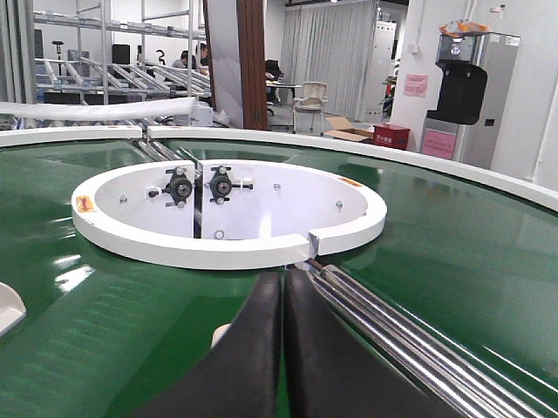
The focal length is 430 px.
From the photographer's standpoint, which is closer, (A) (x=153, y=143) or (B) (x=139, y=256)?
(B) (x=139, y=256)

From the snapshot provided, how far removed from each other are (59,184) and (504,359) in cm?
93.5

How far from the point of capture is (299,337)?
0.087m

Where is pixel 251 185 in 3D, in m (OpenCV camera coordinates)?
(-0.078, -0.026, 1.208)

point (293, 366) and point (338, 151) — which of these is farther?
point (338, 151)

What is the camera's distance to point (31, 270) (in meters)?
0.623

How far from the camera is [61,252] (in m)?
0.685

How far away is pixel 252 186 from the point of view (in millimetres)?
1209

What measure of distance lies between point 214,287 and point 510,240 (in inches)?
25.11

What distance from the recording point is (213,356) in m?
0.081

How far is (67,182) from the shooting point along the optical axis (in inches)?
40.26

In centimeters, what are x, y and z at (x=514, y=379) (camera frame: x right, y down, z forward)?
(26.0, 20.4, 48.5)

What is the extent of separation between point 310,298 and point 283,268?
59.2 centimetres

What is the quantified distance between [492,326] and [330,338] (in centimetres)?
58.7

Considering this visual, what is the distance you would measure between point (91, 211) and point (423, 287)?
1.844 feet

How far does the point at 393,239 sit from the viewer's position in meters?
0.852

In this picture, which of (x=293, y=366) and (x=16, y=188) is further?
(x=16, y=188)

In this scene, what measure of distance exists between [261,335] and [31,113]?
220.9cm

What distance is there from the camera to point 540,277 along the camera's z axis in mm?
745

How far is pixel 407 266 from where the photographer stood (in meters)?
0.743

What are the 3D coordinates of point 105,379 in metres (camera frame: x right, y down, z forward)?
(-0.173, 0.183, 0.436)

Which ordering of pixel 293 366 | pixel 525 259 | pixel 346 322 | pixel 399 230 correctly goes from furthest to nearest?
1. pixel 399 230
2. pixel 525 259
3. pixel 346 322
4. pixel 293 366

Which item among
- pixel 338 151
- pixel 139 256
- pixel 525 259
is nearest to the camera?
pixel 139 256
